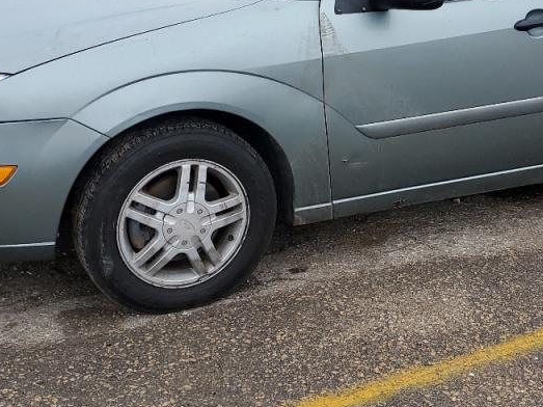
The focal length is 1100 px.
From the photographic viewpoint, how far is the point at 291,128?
13.3 feet

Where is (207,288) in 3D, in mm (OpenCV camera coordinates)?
(-233, 307, 4107)

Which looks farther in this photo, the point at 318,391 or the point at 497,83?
the point at 497,83

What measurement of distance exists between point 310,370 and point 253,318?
1.35 feet

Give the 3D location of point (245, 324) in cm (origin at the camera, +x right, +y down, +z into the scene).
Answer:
(-9, 43, 405)

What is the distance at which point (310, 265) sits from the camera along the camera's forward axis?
4.55 metres

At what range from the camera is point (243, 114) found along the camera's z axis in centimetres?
395

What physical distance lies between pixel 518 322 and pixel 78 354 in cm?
159

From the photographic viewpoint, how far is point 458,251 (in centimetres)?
470

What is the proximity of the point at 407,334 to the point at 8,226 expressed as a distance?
1.44m

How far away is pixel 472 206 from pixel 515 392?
1.70 m

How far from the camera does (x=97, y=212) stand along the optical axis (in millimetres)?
3832

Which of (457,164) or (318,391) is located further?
(457,164)

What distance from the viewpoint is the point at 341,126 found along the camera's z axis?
13.6ft

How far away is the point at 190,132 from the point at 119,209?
0.36m

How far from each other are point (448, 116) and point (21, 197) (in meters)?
1.65

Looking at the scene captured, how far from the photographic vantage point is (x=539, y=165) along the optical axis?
4643mm

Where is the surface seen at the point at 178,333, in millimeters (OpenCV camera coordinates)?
(-327, 457, 3979)

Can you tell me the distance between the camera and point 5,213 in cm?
379

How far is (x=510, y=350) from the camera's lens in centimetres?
389
